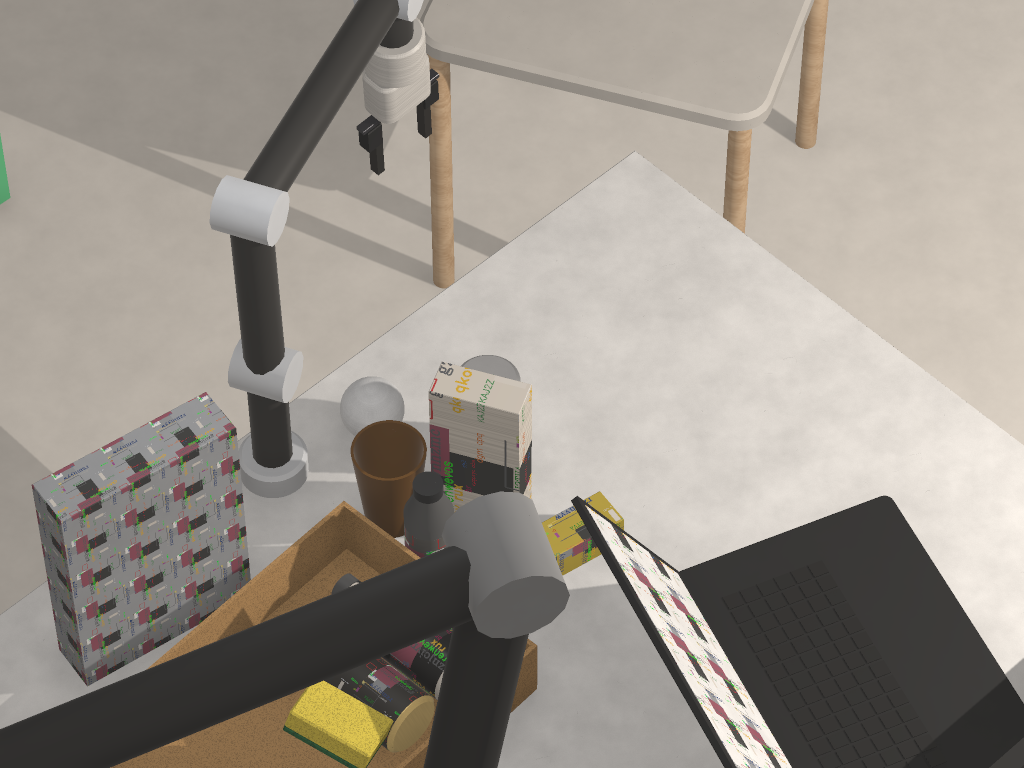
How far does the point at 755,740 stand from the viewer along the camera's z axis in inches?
142.20

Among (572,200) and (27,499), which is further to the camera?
(27,499)

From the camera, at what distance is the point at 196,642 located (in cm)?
371.8

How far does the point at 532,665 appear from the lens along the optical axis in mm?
3714

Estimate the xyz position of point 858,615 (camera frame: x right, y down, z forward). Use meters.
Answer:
(0.344, 0.230, 3.794)

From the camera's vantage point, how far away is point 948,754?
3.692 meters

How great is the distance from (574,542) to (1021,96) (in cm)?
157.0

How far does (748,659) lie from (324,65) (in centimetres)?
71.6

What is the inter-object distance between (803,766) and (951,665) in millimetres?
191

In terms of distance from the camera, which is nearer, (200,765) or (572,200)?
(200,765)

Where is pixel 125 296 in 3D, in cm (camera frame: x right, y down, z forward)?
(-49.9, -11.3, 493.3)

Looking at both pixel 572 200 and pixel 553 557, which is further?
pixel 572 200

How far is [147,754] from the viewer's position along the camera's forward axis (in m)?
3.704

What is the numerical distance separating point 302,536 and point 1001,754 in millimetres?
717

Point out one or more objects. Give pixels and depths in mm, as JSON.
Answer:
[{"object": "cup", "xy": [387, 470], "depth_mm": 3869}, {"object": "box", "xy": [143, 537], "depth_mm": 3641}]

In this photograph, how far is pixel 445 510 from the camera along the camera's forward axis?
3.744 meters

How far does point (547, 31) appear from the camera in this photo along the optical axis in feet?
15.060

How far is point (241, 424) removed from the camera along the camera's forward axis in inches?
189.05
